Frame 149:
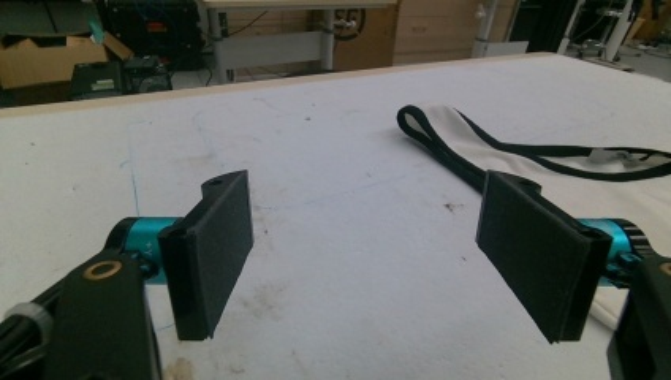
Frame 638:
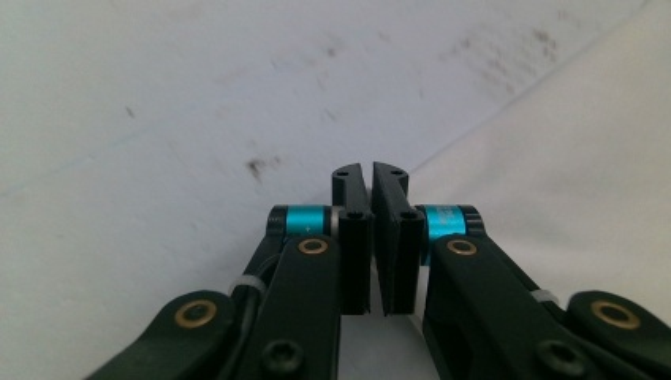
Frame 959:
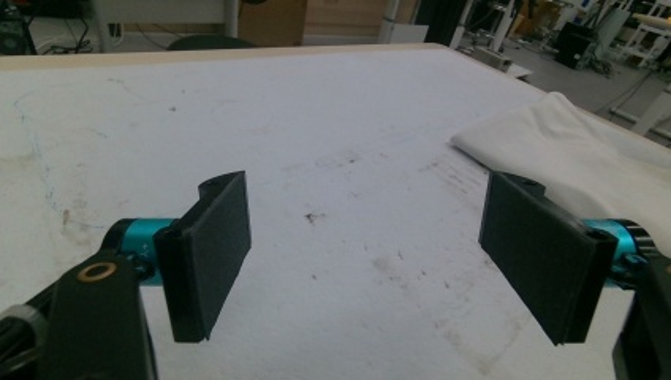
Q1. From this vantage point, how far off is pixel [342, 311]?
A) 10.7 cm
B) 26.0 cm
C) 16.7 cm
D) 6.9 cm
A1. C

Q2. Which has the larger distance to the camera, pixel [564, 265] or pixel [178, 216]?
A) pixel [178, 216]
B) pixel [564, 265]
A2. A

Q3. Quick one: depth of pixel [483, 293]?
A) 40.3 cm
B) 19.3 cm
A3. B

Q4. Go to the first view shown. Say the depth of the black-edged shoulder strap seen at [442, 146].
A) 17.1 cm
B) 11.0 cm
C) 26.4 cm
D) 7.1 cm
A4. C

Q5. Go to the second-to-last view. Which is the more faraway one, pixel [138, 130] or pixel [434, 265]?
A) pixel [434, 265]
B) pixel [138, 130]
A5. B

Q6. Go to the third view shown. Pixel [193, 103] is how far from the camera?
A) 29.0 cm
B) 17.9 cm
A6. A

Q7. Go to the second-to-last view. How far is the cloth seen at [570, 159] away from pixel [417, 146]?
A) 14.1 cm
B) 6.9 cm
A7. B

